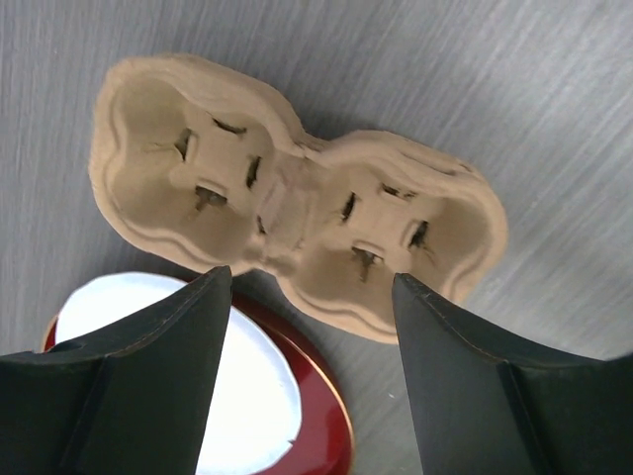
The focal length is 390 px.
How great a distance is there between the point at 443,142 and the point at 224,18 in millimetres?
149

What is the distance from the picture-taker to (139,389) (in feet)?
0.248

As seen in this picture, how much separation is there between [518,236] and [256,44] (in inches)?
7.92

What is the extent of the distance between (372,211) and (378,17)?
4.22 inches

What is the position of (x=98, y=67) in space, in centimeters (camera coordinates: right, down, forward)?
(-14.6, -11.2, 25.4)

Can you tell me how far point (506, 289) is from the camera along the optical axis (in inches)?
10.33

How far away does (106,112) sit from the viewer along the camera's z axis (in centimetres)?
19.1

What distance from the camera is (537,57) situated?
0.672 feet

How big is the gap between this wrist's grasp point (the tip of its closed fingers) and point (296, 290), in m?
0.066

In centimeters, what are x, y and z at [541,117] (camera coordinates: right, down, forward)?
(12.6, -6.7, 21.6)

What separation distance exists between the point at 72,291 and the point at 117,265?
62 mm

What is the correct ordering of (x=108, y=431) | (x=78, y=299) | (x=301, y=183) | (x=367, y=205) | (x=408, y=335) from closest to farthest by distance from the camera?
1. (x=108, y=431)
2. (x=408, y=335)
3. (x=301, y=183)
4. (x=367, y=205)
5. (x=78, y=299)

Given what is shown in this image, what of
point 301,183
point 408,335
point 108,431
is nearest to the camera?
point 108,431

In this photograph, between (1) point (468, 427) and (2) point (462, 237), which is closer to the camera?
(1) point (468, 427)

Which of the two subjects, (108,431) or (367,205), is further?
(367,205)

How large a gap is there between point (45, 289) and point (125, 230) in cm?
20.4

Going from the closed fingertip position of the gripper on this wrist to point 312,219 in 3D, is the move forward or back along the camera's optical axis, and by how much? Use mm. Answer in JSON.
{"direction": "forward", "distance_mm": 47}

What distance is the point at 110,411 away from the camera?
6.5 cm

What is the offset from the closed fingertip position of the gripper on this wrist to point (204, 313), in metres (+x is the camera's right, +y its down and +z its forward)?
(-0.031, 0.005, -0.033)

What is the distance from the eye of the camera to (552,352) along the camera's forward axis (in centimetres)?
7.6

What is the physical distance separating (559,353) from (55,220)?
1.173 ft

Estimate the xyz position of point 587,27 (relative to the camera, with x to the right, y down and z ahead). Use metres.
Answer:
(0.138, -0.107, 0.195)

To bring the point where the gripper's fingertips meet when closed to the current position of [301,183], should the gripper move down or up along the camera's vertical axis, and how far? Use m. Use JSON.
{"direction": "up", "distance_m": 0.044}

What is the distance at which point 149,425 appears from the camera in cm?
8.0

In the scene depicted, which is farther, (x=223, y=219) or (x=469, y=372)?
(x=223, y=219)

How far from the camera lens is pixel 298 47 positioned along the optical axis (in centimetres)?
22.5

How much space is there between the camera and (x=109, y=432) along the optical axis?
0.066m
